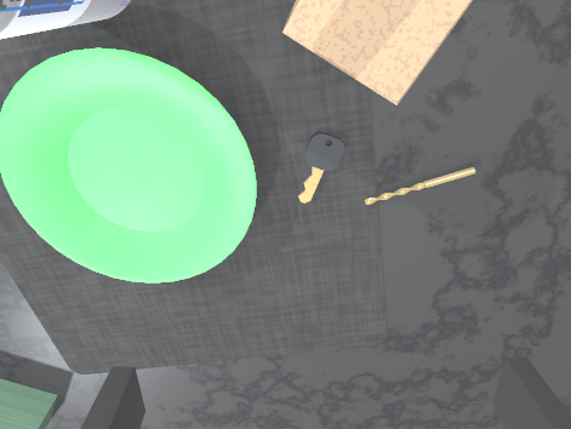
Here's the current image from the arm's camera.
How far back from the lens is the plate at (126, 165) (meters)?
About 0.240 m
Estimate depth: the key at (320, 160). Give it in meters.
About 0.235 m
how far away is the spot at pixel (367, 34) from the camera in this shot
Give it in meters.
About 0.113 m
